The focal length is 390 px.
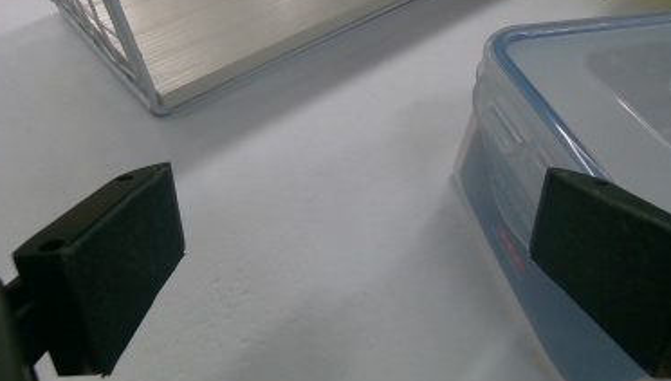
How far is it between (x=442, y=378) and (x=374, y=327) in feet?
0.091

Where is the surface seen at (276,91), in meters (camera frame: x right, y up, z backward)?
(-0.034, 0.057, -0.223)

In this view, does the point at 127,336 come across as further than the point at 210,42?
No

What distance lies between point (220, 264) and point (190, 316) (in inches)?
0.89

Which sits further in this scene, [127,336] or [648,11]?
[648,11]

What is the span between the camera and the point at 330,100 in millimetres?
219

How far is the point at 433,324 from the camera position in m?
0.142

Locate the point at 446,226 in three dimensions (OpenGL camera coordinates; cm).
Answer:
(4.8, -1.6, -16.9)

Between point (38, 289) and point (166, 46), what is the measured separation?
200 mm

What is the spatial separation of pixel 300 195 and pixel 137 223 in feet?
0.333

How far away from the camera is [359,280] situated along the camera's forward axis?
0.499ft

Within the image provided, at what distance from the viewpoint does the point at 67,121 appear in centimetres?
20.5

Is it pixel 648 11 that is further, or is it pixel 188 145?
pixel 648 11

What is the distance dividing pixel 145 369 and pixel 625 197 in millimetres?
145

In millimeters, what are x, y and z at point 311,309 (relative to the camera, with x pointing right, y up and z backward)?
(-9, -44, -145)

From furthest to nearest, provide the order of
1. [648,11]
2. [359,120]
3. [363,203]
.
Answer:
[648,11]
[359,120]
[363,203]

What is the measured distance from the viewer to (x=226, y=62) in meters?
0.215

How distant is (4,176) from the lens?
181 mm

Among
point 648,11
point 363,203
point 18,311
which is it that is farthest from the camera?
point 648,11

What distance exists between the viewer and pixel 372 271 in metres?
0.155

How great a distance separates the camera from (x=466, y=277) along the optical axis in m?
0.154

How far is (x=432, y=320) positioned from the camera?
0.143 m

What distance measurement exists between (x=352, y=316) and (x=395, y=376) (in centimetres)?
2.5
